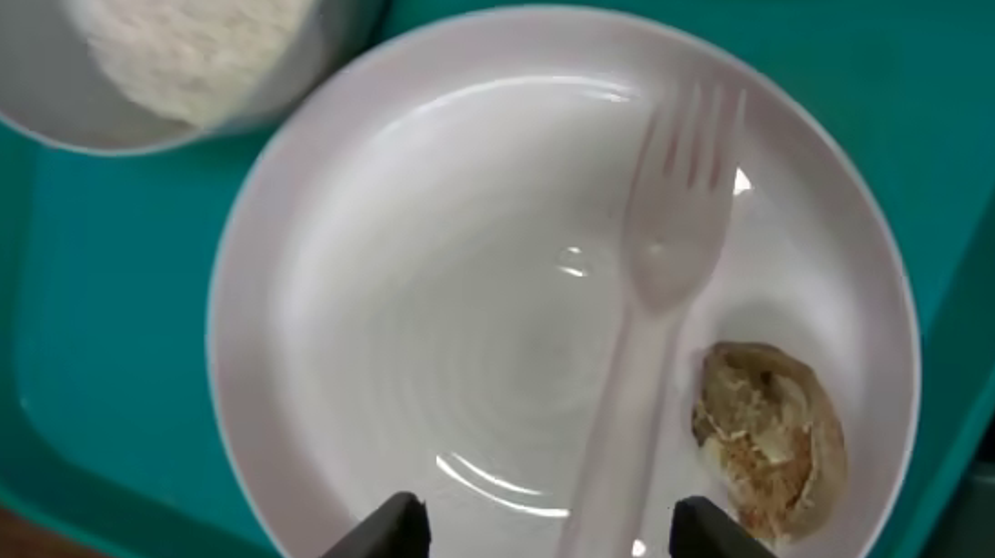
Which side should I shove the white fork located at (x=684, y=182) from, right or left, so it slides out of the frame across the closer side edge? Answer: Left
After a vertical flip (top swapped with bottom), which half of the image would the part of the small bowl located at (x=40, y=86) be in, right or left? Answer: Left
